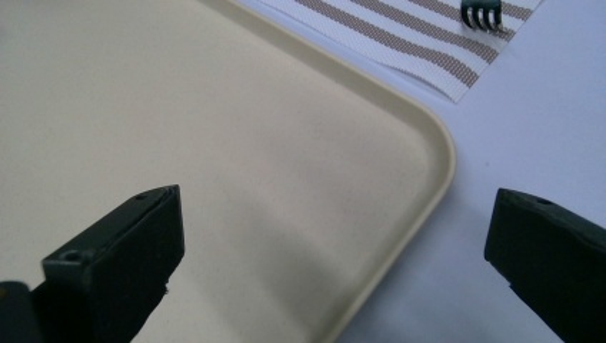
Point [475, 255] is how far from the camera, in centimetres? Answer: 13.2 centimetres.
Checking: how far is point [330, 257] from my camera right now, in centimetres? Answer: 13.4 centimetres.
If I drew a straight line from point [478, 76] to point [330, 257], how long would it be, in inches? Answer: 5.2 inches.
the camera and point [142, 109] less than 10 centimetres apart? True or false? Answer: False.
